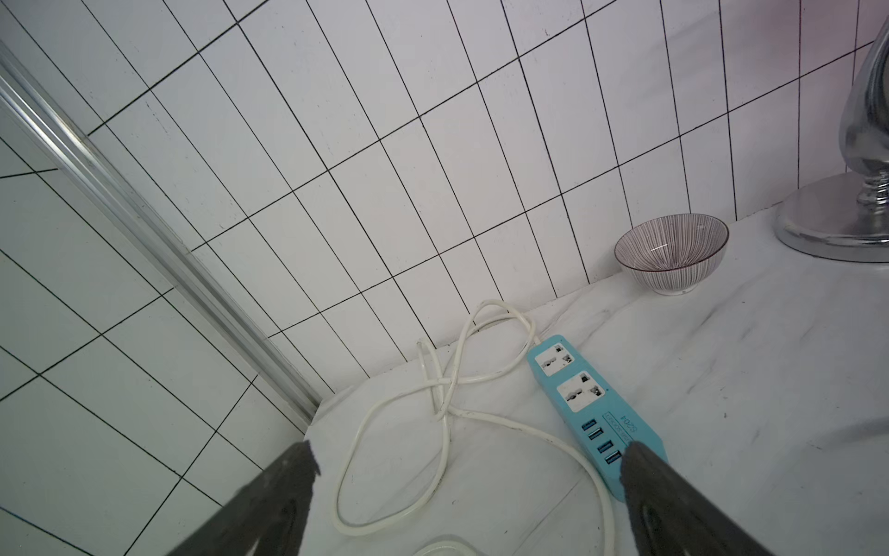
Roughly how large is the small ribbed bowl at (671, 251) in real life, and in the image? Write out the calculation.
Physical size ~ 11.2 cm
Edges: (635, 279), (714, 216)
Size in the image = sqrt((714 - 635)**2 + (279 - 216)**2) = 101 px
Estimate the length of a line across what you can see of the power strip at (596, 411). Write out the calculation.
Physical size ~ 4.9 cm
Edges: (571, 429), (619, 396)
Size in the image = sqrt((619 - 571)**2 + (429 - 396)**2) = 58 px
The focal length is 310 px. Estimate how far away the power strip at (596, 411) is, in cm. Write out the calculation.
Distance = focal length * physical size / size in the image = 310 * 4.9 / 58 = 26.2 cm
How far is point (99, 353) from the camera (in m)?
0.34
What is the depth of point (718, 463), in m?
0.22
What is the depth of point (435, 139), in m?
0.38
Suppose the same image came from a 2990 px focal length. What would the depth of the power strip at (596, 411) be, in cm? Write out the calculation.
Distance = focal length * physical size / size in the image = 2990 * 4.9 / 58 = 252.6 cm
